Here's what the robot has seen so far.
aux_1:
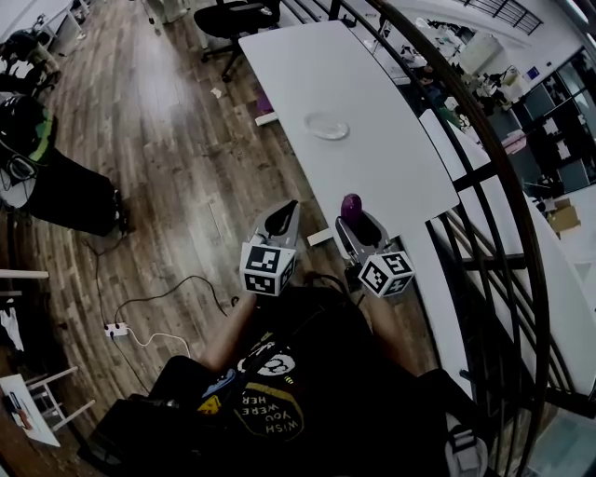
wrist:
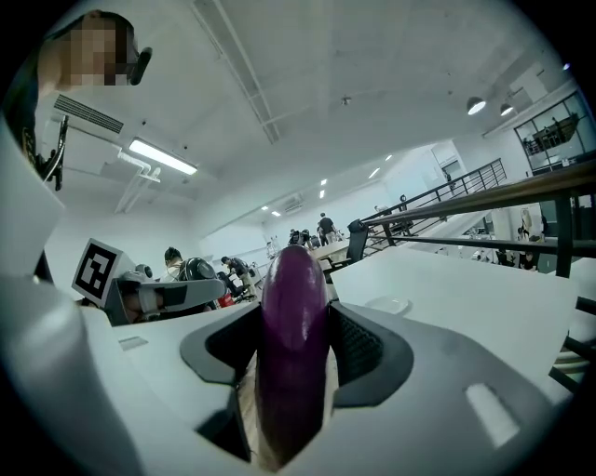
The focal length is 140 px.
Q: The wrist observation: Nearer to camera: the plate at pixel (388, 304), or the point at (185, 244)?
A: plate at pixel (388, 304)
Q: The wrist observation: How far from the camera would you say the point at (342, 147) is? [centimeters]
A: 272
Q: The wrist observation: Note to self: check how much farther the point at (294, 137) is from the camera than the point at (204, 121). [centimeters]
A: 114
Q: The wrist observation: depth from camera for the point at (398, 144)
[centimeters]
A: 260
